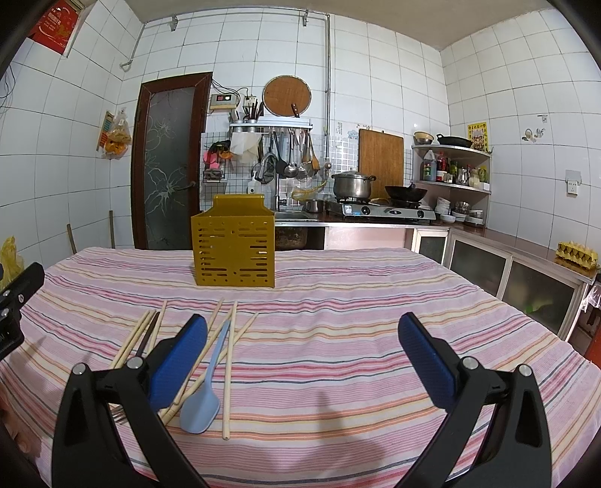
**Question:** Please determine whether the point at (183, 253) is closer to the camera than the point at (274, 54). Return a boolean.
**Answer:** True

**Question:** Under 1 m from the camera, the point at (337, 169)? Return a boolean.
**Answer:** False

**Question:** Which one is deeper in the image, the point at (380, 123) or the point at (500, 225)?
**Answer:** The point at (380, 123)

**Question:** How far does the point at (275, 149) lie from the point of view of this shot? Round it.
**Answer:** 1.5 m

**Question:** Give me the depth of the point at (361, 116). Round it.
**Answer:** 1.7 m

